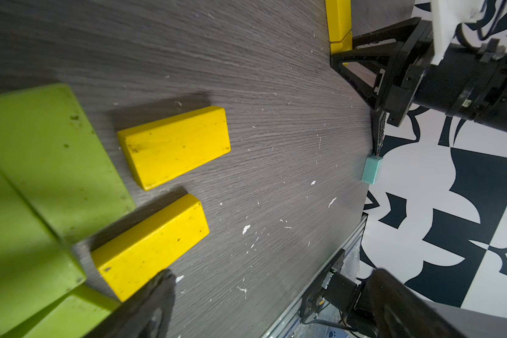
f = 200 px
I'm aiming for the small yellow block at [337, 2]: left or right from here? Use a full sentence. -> In the photo, the small yellow block at [337, 2] is found to the right of the gripper.
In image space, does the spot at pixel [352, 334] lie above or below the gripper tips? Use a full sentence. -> In the picture, the spot at pixel [352, 334] is below the gripper tips.
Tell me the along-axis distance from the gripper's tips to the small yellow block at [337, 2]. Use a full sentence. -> Along where the gripper points, the separation between its tips and the small yellow block at [337, 2] is 19.4 centimetres.
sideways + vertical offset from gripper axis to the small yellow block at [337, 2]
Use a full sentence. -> The in-plane displacement from the gripper axis to the small yellow block at [337, 2] amounts to 7.0 centimetres to the right and 13.4 centimetres up.
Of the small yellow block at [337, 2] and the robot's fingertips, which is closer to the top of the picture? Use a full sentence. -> The small yellow block at [337, 2] is nearer the top of the picture than the robot's fingertips.
